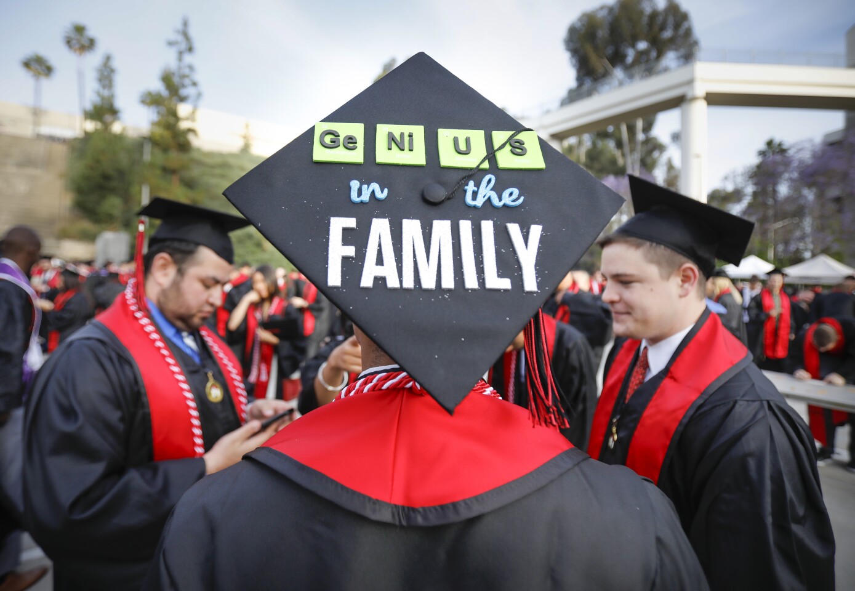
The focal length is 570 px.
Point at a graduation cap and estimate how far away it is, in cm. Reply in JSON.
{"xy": [429, 221], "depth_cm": 47.2}
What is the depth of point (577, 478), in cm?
43.7
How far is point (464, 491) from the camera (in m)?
0.412
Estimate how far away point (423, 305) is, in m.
0.458
